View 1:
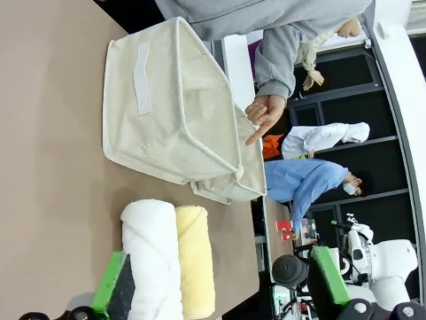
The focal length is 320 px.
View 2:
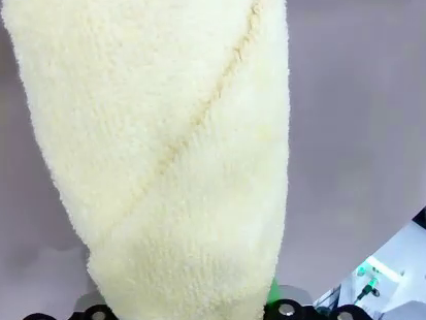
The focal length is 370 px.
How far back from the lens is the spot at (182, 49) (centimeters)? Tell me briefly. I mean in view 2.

Depth: 7 cm.

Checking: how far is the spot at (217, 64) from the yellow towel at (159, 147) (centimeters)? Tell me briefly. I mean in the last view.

About 2 cm, straight-line.

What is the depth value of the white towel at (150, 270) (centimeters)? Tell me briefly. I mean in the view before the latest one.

Approximately 42 cm.

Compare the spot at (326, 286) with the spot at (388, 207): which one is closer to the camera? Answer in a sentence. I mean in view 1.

The closer one is the spot at (326, 286).

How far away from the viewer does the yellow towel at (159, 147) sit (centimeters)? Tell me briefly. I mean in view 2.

Somewhere near 7 cm.

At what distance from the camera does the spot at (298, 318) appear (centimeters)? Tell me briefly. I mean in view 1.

241 cm from the camera.

